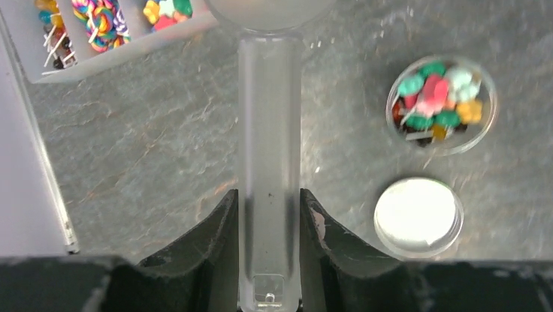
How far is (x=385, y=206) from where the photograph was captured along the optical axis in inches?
13.80

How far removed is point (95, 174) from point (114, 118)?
8.7 cm

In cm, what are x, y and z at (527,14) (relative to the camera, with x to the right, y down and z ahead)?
(22.0, -12.4, 28.3)

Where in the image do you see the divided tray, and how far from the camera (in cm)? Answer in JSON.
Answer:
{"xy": [123, 51], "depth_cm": 34.0}

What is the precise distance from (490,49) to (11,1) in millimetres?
500

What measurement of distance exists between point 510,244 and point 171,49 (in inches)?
16.43

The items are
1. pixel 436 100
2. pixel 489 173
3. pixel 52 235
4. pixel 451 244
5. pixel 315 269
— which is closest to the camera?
pixel 315 269

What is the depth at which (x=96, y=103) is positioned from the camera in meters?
0.410

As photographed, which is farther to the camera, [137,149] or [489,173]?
[137,149]

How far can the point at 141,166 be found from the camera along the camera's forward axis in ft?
1.360

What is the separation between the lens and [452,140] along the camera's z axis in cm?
32.0

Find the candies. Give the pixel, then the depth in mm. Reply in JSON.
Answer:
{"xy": [439, 99], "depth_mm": 278}

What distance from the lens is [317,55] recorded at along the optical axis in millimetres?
333

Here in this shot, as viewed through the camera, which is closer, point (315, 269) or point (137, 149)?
point (315, 269)

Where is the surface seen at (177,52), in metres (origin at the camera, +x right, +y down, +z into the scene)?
(-0.113, -0.118, 0.368)

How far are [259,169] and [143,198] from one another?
35.3cm

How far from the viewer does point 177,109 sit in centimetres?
38.5

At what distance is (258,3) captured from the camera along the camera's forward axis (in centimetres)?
10.3

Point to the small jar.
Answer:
[391,110]

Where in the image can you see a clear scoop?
(269, 126)

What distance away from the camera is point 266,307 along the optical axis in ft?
0.419
